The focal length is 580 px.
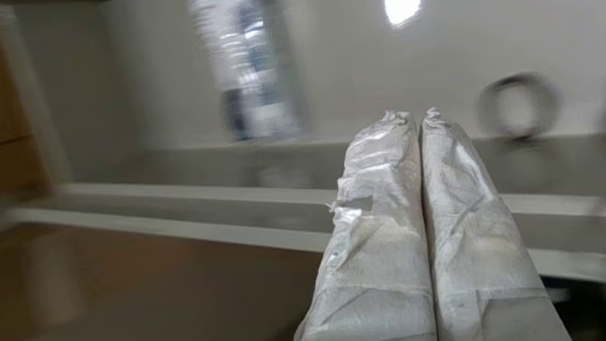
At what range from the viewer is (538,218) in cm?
38.5

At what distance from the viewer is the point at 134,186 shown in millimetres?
771

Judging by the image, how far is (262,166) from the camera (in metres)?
0.69

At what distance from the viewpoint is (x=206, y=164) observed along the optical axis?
29.89 inches

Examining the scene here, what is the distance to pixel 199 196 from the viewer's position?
0.67 meters

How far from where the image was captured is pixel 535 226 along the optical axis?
0.38 meters
